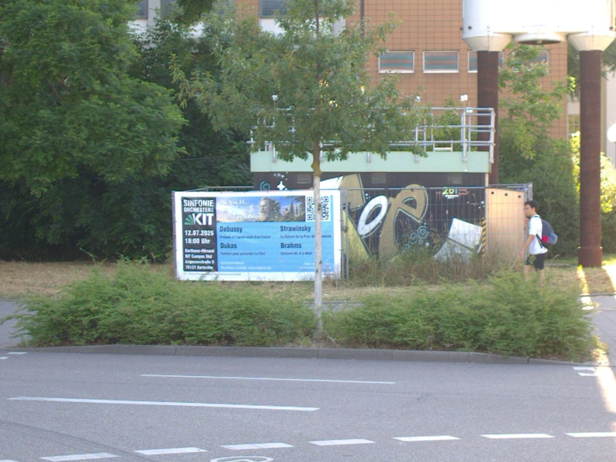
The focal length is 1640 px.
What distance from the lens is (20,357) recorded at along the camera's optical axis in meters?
21.5

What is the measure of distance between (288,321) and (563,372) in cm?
423

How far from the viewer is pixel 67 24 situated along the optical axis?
33.3 m

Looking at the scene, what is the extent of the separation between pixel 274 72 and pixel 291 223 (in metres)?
10.7

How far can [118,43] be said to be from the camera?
3392 cm

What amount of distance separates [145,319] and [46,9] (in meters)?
12.8

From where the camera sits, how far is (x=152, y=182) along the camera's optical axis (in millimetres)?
40649

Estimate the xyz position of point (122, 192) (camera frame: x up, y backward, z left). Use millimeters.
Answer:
(931, -39817, 4507)

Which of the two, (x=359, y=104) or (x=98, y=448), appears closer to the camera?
(x=98, y=448)

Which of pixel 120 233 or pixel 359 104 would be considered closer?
pixel 359 104

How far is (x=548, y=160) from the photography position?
44.0m

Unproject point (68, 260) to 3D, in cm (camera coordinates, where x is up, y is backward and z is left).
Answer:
(-75, -4269, 624)

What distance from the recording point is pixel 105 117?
34.1 metres

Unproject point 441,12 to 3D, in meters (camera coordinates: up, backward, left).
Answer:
(7.89, -59.57, -4.84)

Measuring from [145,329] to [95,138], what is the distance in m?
12.3

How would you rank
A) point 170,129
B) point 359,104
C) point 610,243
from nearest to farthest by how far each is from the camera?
1. point 359,104
2. point 170,129
3. point 610,243

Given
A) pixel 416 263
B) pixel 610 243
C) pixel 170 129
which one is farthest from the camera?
pixel 610 243

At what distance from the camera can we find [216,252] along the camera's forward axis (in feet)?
106

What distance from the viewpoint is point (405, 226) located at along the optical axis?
107 ft

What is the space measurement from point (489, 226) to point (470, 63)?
28239 mm

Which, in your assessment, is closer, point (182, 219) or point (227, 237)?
point (227, 237)

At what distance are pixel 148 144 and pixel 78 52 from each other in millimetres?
2455

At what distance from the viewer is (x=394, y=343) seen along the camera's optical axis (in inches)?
855
